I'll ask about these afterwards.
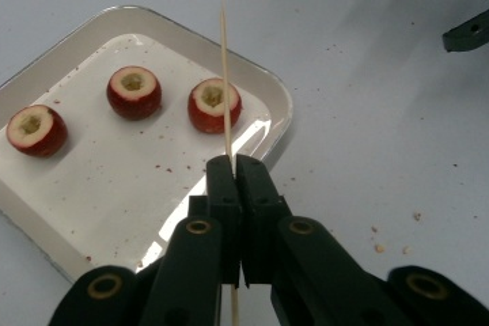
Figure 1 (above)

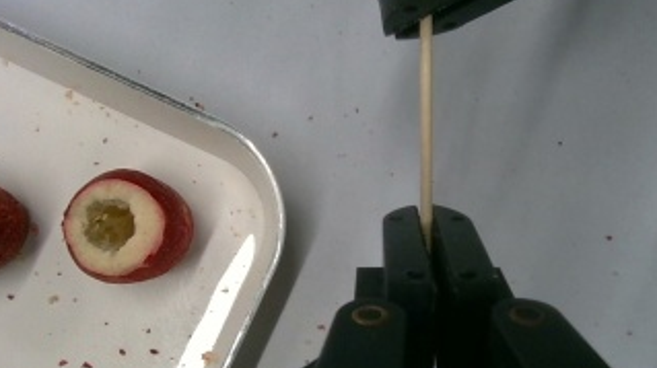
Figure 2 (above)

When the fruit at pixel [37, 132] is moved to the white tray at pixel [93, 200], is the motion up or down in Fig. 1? Down.
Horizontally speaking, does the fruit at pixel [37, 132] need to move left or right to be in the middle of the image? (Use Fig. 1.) Right.
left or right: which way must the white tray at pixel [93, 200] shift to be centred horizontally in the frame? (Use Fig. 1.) Right.
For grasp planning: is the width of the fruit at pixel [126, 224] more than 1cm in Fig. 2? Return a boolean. True
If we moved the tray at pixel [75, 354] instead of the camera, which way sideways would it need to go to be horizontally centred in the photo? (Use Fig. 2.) Right.
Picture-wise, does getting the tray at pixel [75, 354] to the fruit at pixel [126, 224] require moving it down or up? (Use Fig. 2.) Up.
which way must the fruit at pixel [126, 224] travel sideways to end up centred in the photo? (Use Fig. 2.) Right.
